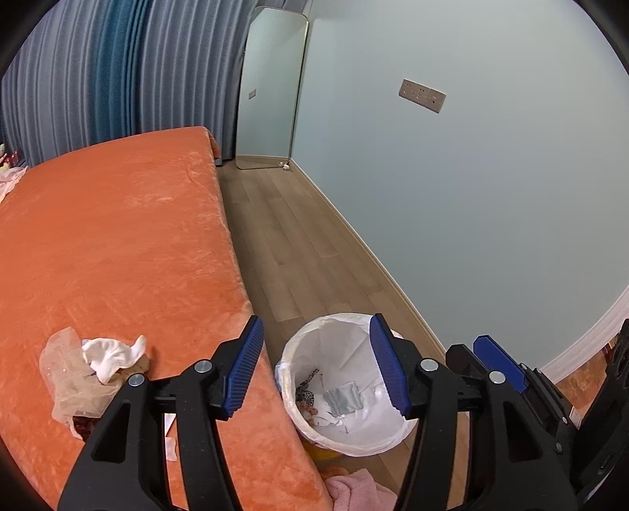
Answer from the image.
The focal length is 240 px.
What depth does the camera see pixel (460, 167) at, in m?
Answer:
0.767 metres.
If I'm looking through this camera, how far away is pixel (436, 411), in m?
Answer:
Around 0.057 metres.
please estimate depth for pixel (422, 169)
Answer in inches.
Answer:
It's roughly 36.7 inches from the lens.
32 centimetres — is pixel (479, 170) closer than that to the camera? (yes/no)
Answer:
No
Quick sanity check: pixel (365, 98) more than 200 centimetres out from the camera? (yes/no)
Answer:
No
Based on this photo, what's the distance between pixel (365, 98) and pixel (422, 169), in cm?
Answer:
Just about 56.3 centimetres.
